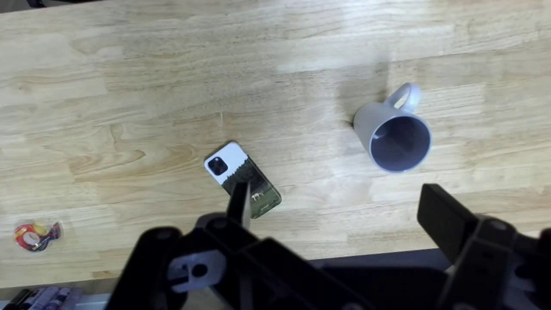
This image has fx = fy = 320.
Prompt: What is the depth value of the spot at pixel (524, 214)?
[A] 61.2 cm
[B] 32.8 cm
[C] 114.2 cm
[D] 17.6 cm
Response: [A]

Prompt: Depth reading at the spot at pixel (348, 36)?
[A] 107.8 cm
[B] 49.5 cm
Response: [B]

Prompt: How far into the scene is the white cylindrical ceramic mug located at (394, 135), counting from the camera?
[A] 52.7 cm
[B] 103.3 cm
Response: [A]

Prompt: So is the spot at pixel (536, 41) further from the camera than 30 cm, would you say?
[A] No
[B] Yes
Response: [B]

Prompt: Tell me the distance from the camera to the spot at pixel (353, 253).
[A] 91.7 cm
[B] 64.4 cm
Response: [B]

